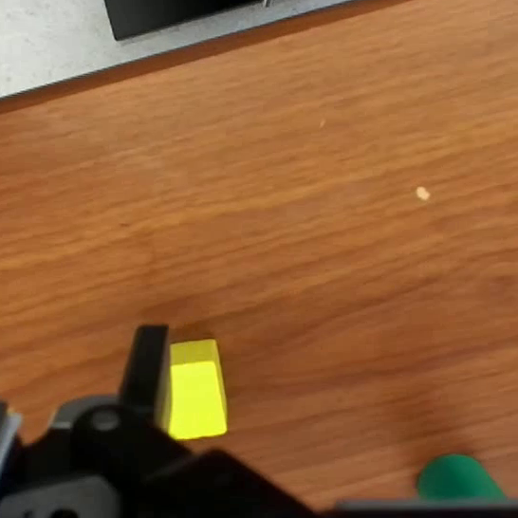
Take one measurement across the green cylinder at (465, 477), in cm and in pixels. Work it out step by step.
Actual size ≈ 3.1 cm
Edge pixels: (418, 476), (493, 479)
Size in pixels = √((493 − 418)² + (479 − 476)²) = 75 px
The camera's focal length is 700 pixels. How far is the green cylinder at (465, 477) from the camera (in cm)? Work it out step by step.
Distance = focal length × actual size ÷ size in pixels = 700 × 3.1 ÷ 75 = 28.9 cm
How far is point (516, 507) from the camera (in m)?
0.10
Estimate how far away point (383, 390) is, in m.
0.29
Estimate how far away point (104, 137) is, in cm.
26.3
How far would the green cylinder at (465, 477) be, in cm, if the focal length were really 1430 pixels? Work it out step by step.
Distance = focal length × actual size ÷ size in pixels = 1430 × 3.1 ÷ 75 = 59.1 cm
